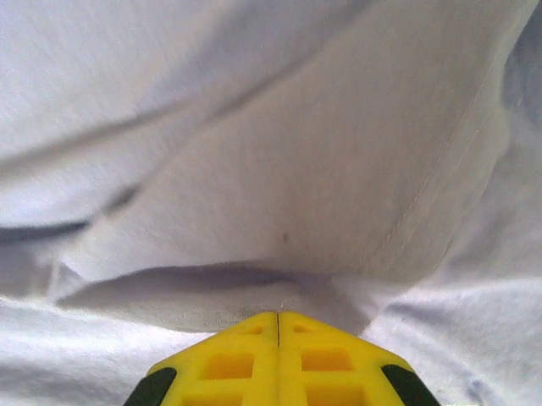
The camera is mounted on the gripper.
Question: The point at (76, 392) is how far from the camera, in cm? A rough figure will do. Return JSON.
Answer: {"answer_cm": 15}

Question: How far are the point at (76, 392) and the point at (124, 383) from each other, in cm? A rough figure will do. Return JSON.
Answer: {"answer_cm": 2}

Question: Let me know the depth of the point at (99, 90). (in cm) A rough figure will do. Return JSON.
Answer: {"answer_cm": 14}

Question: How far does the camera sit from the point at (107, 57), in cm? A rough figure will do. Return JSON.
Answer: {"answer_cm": 14}

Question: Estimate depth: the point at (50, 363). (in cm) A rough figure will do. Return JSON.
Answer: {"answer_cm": 15}

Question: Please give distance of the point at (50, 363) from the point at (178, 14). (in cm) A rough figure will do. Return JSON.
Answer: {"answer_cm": 16}

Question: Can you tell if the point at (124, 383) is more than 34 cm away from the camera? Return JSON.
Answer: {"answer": false}

